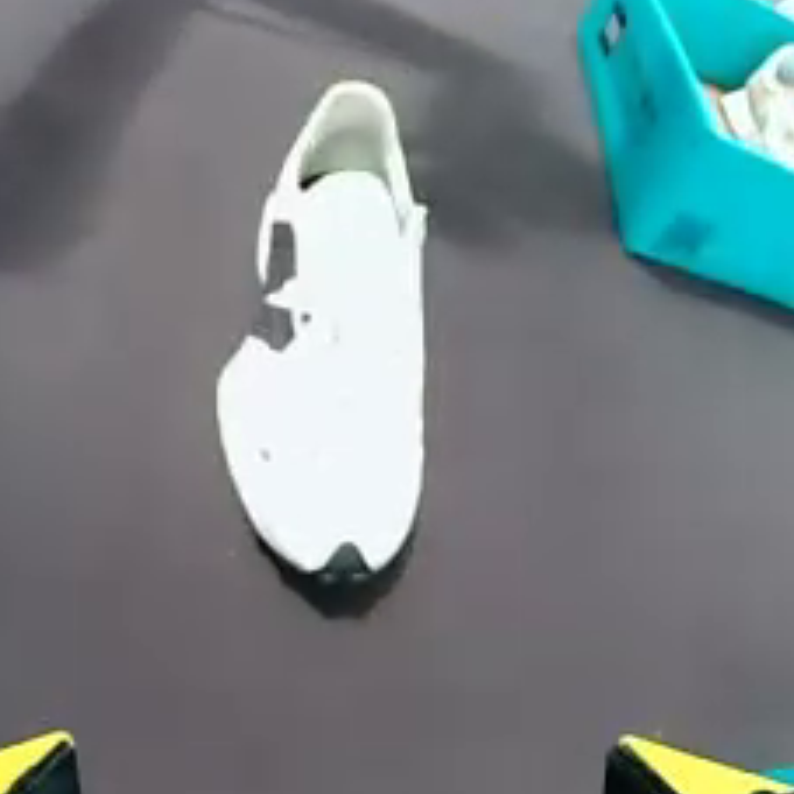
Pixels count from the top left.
### Give me the width of the shoe, please. [cm]
9.6 cm or so.

### Need depth of the shoe from the camera. [cm]
The camera is 35.8 cm from the shoe.

